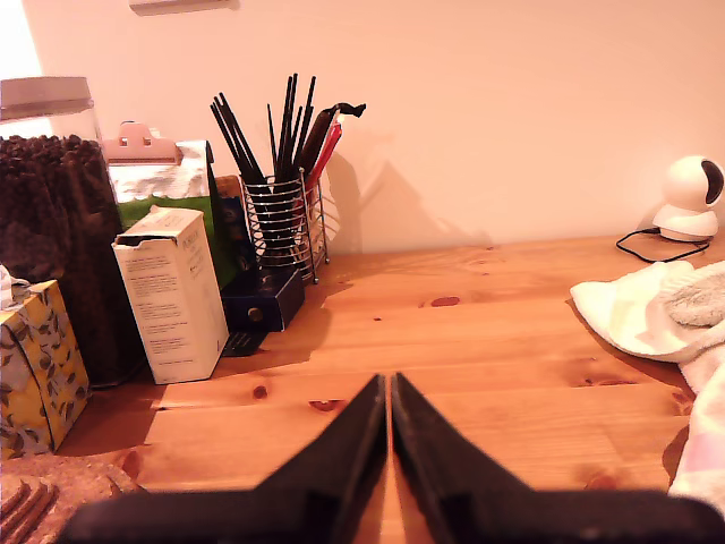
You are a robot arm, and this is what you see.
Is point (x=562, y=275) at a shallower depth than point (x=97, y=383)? no
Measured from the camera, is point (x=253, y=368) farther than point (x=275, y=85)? no
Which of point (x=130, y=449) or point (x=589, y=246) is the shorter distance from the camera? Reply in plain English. Point (x=130, y=449) sits closer.
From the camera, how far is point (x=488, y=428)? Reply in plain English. It's roughly 15.9 inches from the lens.
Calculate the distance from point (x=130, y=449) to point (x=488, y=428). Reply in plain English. Roughly 12.1 inches.
